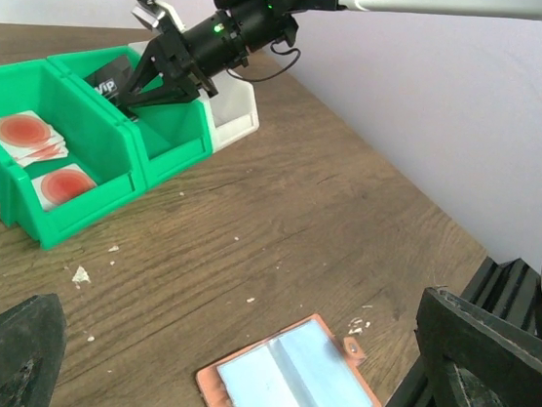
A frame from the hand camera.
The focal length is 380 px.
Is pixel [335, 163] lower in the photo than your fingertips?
no
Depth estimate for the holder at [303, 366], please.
0.356 m
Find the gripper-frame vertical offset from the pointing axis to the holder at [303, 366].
0.240 m down
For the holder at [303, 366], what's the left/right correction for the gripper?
0.060 m to the right
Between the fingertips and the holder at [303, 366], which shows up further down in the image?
the holder at [303, 366]
